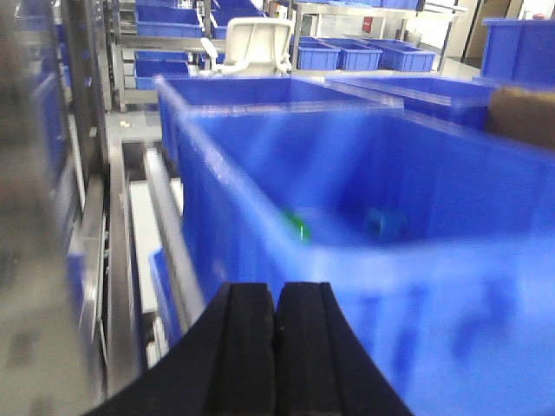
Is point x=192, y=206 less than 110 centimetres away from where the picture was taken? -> Yes
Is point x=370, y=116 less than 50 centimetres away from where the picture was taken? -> No
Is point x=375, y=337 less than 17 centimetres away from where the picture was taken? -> No
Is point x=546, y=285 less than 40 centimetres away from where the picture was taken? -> Yes
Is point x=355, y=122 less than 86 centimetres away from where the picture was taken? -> Yes
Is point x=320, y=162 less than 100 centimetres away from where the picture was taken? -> Yes
